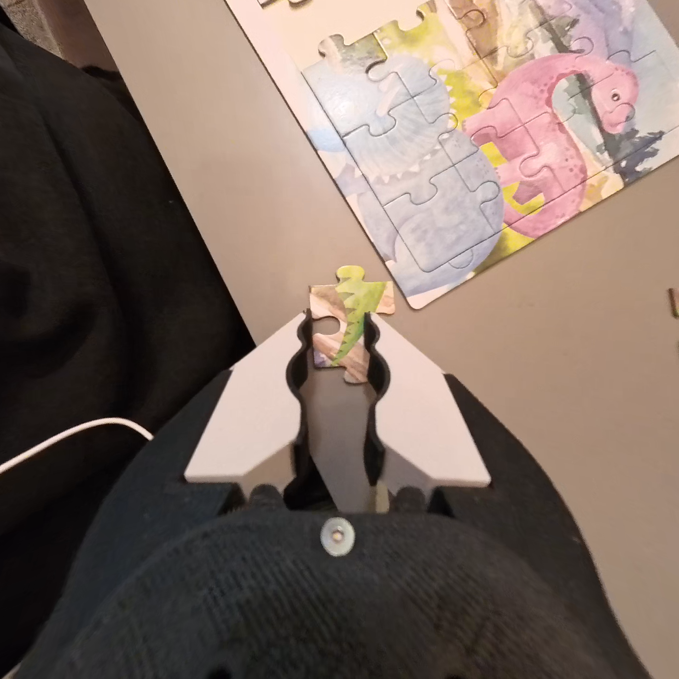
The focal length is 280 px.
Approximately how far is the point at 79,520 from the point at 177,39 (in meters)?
0.26

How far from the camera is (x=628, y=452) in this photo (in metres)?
0.16

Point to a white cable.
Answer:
(72, 431)

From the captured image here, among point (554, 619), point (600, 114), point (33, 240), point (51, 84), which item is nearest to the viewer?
point (554, 619)

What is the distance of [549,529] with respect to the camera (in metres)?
0.05

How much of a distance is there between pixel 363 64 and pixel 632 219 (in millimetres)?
179

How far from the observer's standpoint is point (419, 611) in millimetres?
42

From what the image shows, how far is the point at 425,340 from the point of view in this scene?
6.25 inches

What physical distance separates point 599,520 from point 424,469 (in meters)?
0.17

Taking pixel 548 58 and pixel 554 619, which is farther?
pixel 548 58

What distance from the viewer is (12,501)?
108mm

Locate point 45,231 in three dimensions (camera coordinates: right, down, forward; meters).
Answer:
(-0.122, -0.045, 0.118)

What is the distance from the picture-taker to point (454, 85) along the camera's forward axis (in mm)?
165

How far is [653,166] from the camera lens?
0.17 metres

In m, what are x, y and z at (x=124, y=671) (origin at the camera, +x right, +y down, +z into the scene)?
(-0.028, 0.043, 0.037)

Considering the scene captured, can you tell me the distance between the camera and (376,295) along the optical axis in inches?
6.28

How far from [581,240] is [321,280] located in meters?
0.15
